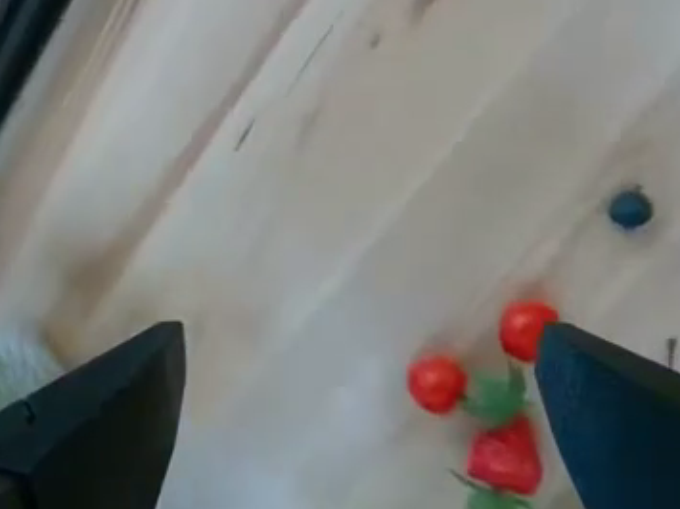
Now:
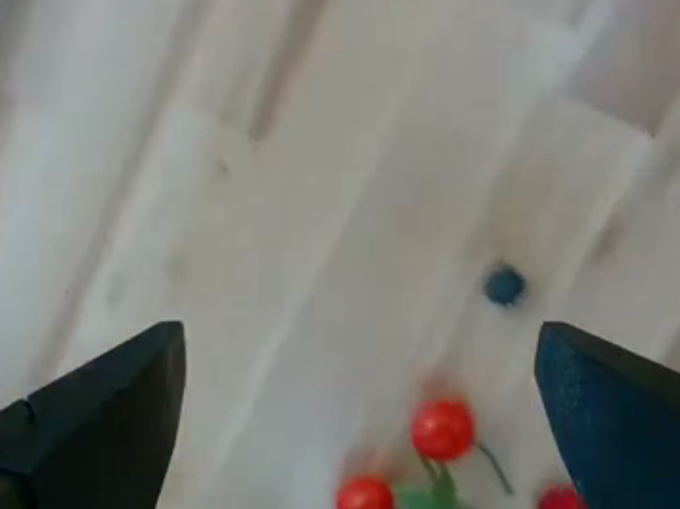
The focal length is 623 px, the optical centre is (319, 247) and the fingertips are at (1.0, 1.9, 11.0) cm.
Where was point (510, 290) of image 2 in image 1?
[633, 214]
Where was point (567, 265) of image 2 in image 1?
out of view
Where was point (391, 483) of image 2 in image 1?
[467, 369]
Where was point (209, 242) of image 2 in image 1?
[346, 108]
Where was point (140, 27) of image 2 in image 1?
out of view
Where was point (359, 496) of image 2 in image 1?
[433, 375]
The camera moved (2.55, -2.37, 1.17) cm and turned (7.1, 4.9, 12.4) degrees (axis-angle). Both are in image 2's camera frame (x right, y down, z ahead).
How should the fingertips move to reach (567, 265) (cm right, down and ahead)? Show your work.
Same point in image 1: out of view, so can't triangulate
Depth ≈ 24.0 cm
Right of the camera = (x − centre x) × depth / focal length = (567 − 319) × 24.0 / 623 = 9.6 cm
Down from the camera = (y − centre y) × depth / focal length = (265 − 247) × 24.0 / 623 = 0.7 cm
From the fingertips = (right, down, depth) − fingertips = (9.6, 0.7, 24.0) − (1.0, 1.9, 11.0) = (8.6, -1.2, 13.0) cm
Is that point where the fingertips would close? no
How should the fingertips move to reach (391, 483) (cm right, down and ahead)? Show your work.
Same point in image 1: (467, 369)
Lens distortion: small
Corrected for the turn = (467, 369) rotated by (-7.1, -4.9, -12.4) degrees = (447, 418)
Parallax in y = 418 − 483 = -65 px
Pixels from centre = 418 − 247 = 171 px
Depth = (focal length × move down − pixels from centre × move ahead) / parallax = (623 × (-2.37) − 171 × 1.17) / (-65) = (-1476.51 − 200.07) / (-65) = -1676.58 / (-65) = 25.8 cm
Right of the camera = (x − centre x) × depth / focal length = (391 − 319) × 25.8 / 623 = 3.0 cm
Down from the camera = (y − centre y) × depth / focal length = (483 − 247) × 25.8 / 623 = 9.8 cm
From the fingertips = (right, down, depth) − fingertips = (3.0, 9.8, 25.8) − (1.0, 1.9, 11.0) = (2.0, 7.9, 14.8) cm
Is that point where the fingertips would close? no
